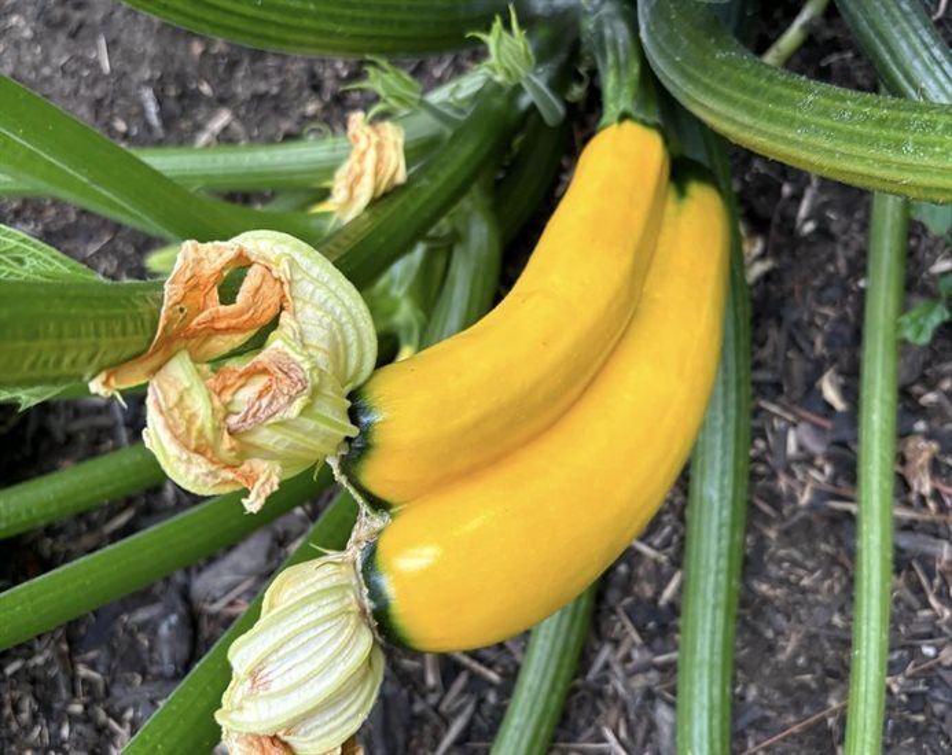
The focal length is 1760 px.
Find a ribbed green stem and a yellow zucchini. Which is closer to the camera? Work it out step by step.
Ribbed green stem: pixel (427, 191), depth ≈ 62.3 cm
Yellow zucchini: pixel (568, 468), depth ≈ 54.4 cm
Comparison: 54.4 < 62.3
Answer: yellow zucchini
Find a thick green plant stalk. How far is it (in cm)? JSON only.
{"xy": [467, 268], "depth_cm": 68.9}
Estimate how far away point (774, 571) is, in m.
0.710
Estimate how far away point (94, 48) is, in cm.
82.8
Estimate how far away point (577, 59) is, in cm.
69.1
